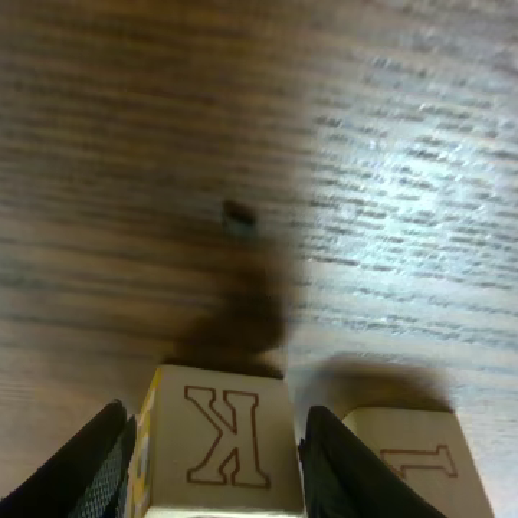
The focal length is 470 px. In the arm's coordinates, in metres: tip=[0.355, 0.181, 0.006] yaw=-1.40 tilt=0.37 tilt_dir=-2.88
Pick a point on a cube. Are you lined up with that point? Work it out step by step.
Cube: pixel (213, 468)
Spot straight below the gripper: (213, 429)
Offset right in the picture: about 0.000 m
Offset up in the picture: about 0.002 m
Picture right, in the arm's axes = (cos(yaw), sin(yaw)) = (cos(-1.40), sin(-1.40)) = (0.170, -0.985)
Picture up, in the arm's axes = (-sin(yaw), cos(yaw)) = (0.985, 0.170)
Move = offset right * picture right + offset up * picture up = 0.000 * (0.170, -0.985) + 0.002 * (0.985, 0.170) = (0.002, 0.000) m
Goal = tip + move = (0.355, 0.181) + (0.002, 0.000) = (0.357, 0.181) m
Distance to move = sqrt(0.002^2 + 0.000^2) = 0.002 m
Lined up (within 0.02 m)? 0.002 < 0.02, so yes
